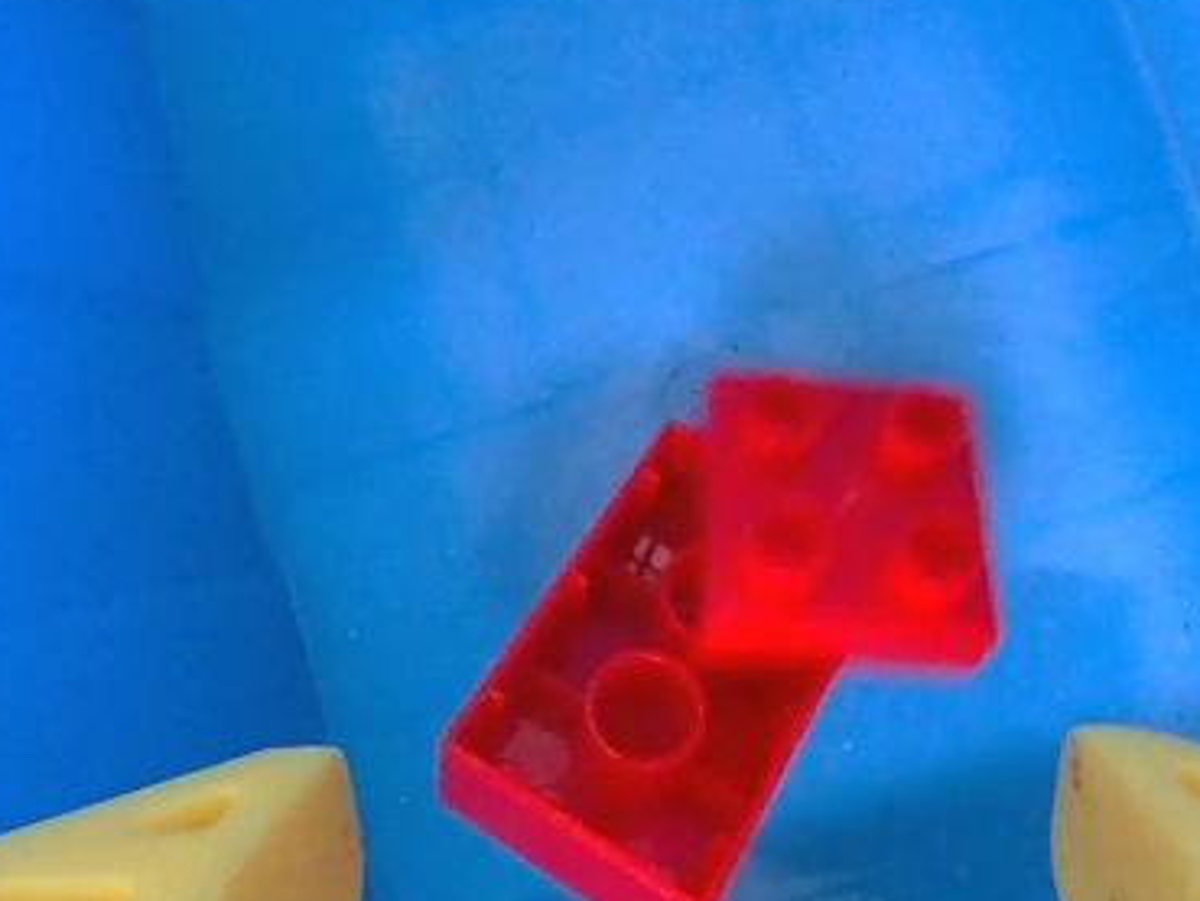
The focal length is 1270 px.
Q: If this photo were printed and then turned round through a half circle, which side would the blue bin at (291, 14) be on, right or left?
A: right
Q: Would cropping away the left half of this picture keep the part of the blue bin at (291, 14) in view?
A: no
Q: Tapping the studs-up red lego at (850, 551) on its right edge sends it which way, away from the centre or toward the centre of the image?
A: toward the centre
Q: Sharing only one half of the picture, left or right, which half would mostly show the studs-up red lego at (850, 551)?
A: right
